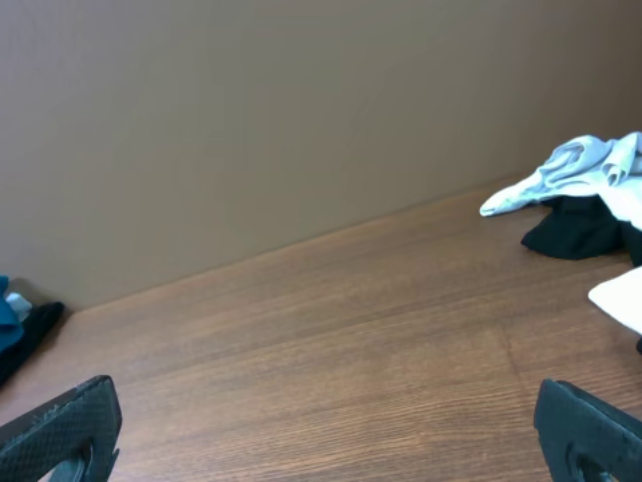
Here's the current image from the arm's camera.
> For the surface at (254, 338) and the surface at (471, 434), whose distance to the camera is larger?
the surface at (254, 338)
> how far is it the surface at (290, 256) to the surface at (471, 434)
38.3 centimetres
> Estimate the distance between the camera and the surface at (290, 256).
62.0 centimetres
> Of the surface at (638, 272) and the surface at (147, 443), which has the smaller depth?
the surface at (638, 272)
> Relative to the camera, is the surface at (289, 359) farther off than the surface at (100, 261)? Answer yes or no.
no
> how far is it the surface at (254, 338) to the surface at (100, 261)
35.1 centimetres
> If you stretched a string from the surface at (638, 272) straight to the surface at (147, 443), how long would it be?
43.5 centimetres
